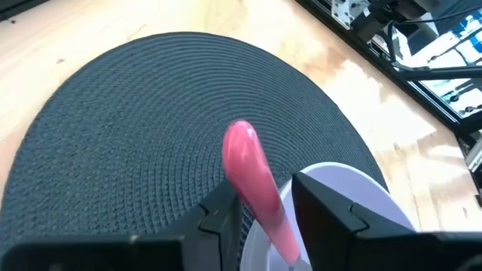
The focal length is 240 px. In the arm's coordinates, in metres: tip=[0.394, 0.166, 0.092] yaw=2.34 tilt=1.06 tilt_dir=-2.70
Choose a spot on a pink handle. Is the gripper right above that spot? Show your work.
Pink handle: at (245, 162)
Spot straight below the gripper: (201, 224)
Gap right in the picture ≈ -0.026 m (as if seen from straight overhead; perspective puts the point's pixel right of the landing spot)
Gap up in the picture ≈ -0.012 m (as if seen from straight overhead; perspective puts the point's pixel above the landing spot)
Picture right, in the arm's axes = (cos(yaw), sin(yaw)) = (cos(2.34), sin(2.34)) = (-0.696, 0.718)
Picture up, in the arm's axes = (-sin(yaw), cos(yaw)) = (-0.718, -0.696)
Move = gap right × picture right + gap up × picture up = -0.026 × (-0.696, 0.718) + (-0.012) × (-0.718, -0.696) = (0.027, -0.010) m
Goal = tip + move = (0.394, 0.166) + (0.027, -0.010) = (0.421, 0.156) m
Length of the move = √(0.027² + (-0.010)²) = 0.029 m
Lined up (within 0.02 m)? 0.029 ≥ 0.02, so no
